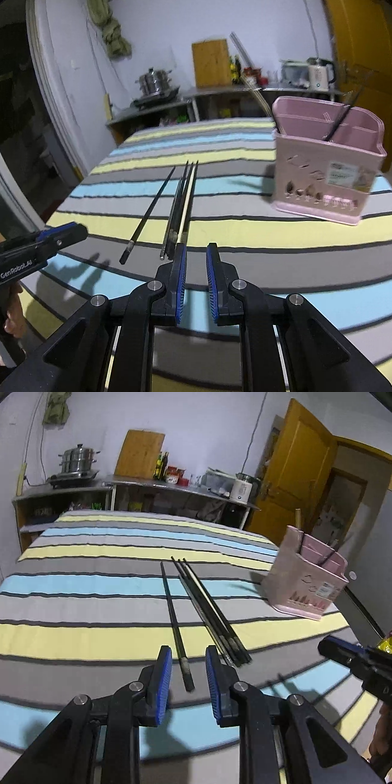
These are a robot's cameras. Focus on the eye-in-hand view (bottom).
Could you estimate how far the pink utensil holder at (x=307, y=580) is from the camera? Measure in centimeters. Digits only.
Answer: 28.2
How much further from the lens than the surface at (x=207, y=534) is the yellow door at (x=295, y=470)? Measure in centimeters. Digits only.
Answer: 75.2
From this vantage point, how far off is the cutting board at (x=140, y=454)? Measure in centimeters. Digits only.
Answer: 115.1
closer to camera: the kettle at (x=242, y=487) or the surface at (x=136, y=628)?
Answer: surface at (x=136, y=628)
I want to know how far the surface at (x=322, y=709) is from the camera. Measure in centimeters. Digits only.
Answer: 16.7
